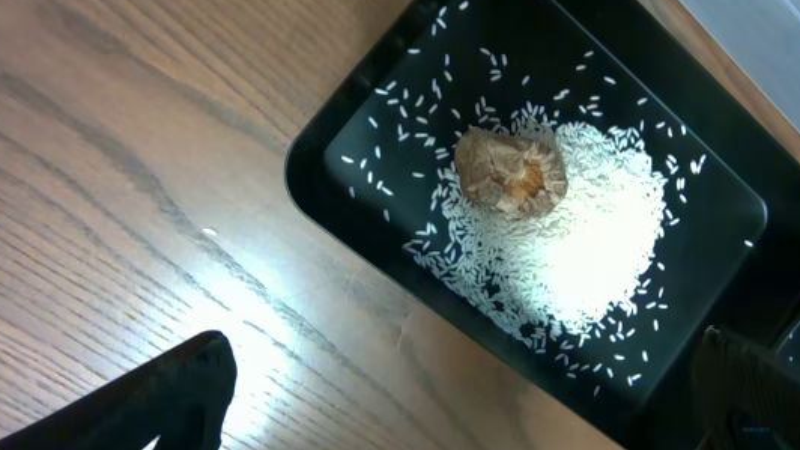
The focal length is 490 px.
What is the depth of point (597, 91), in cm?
28.8
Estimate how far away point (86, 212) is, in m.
0.236
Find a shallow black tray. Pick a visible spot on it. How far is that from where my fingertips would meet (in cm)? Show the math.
Where the fingertips would meet: pixel (460, 354), depth ~ 9.5 cm
Shallow black tray: pixel (560, 15), depth ~ 28.1 cm
Forward = object depth - fingertip depth = 28.1 - 9.5 = 18.6 cm
Right of the fingertips ~ 5.6 cm
Down from the fingertips ~ -12.9 cm
Total distance = sqrt(forward**2 + right**2 + down**2) = sqrt(18.6**2 + 5.6**2 + (-12.9)**2) = 23.3 cm
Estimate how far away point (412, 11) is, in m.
0.249
